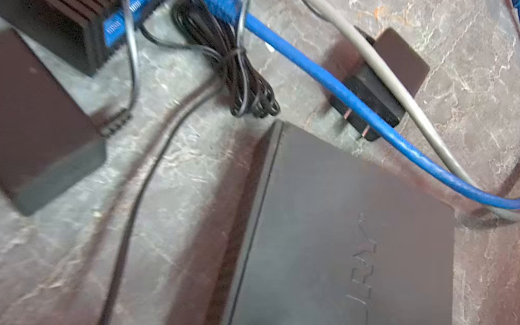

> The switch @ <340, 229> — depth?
about 5.7 inches
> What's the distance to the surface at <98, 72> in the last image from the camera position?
about 6.2 inches
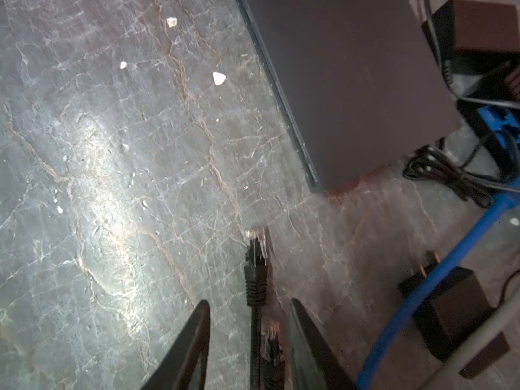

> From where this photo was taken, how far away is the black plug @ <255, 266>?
about 5.4 inches
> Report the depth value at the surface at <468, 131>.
about 7.0 inches
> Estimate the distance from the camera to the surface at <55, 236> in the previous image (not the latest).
about 5.1 inches
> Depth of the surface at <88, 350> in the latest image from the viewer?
about 5.0 inches
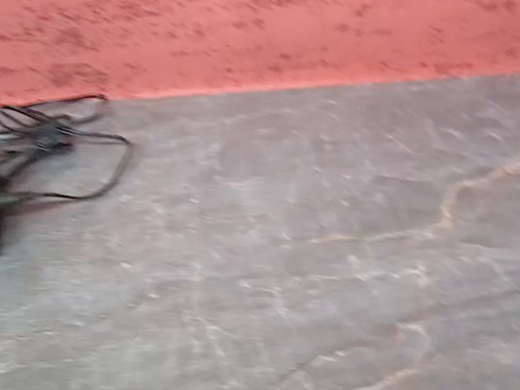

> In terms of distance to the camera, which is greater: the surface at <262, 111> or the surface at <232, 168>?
the surface at <262, 111>
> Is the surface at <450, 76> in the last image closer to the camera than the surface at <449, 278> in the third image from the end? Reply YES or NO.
NO
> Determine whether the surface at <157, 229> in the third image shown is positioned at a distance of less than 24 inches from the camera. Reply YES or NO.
YES
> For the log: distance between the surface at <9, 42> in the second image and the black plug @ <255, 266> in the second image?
about 8.1 inches
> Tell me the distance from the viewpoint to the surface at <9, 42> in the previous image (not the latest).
about 5.0 inches
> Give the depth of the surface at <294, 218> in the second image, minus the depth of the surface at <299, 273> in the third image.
-4.6 inches
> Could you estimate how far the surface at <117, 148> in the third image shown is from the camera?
about 15.7 inches
